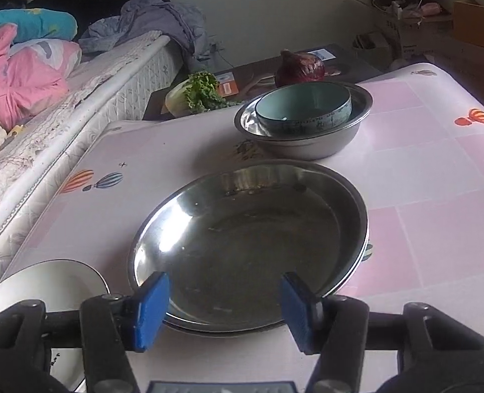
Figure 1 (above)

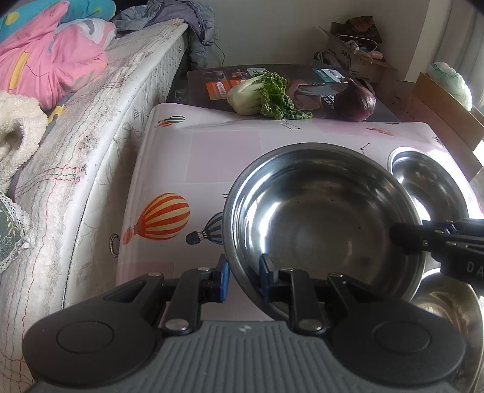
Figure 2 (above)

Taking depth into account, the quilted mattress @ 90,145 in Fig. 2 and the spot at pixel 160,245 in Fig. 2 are 204 millimeters apart.
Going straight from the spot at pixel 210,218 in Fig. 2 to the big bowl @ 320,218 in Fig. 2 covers 121 millimeters.
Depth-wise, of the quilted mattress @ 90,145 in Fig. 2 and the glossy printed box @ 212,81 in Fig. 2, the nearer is the quilted mattress.
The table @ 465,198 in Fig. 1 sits 307 millimeters from the camera.
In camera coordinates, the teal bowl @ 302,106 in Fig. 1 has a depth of 462 millimeters.
